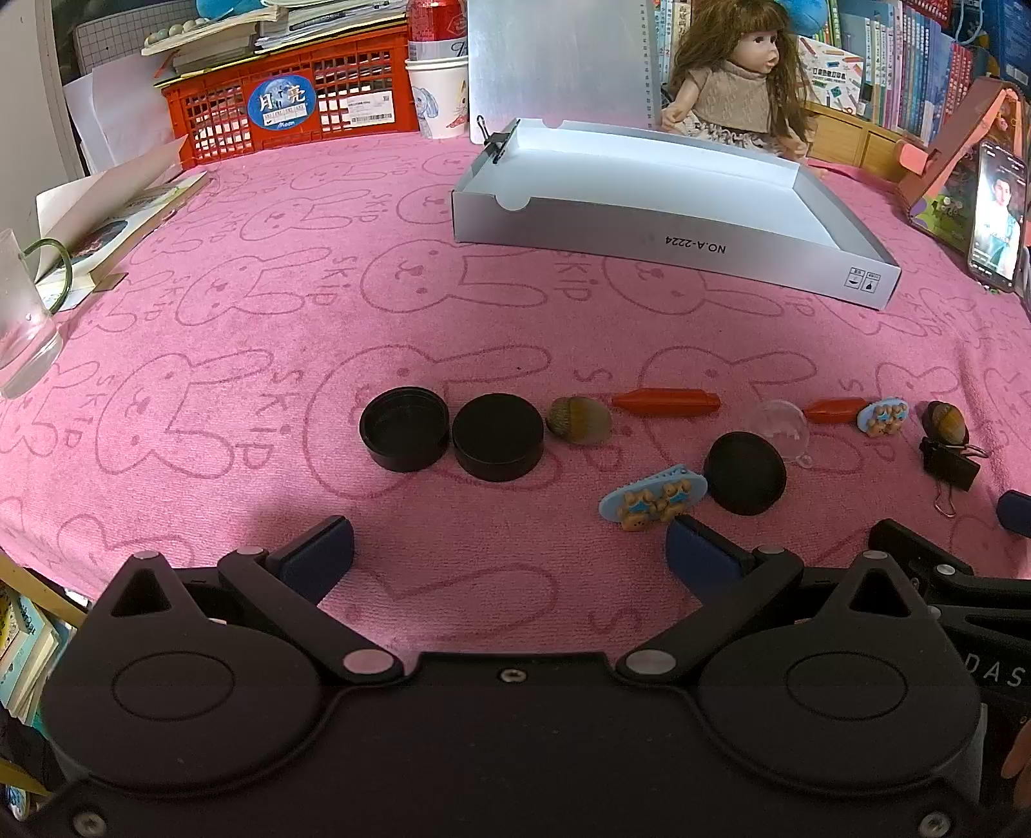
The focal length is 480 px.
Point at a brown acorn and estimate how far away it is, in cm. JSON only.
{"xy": [578, 421], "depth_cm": 17.5}
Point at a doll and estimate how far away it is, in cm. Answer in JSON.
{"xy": [738, 84], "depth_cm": 41.9}
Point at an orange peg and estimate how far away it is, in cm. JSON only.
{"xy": [665, 403], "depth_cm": 18.7}
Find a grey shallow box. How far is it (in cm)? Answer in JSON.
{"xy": [658, 223], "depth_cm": 25.5}
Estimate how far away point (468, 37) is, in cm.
41.6
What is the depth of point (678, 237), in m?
0.26
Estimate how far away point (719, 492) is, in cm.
16.2
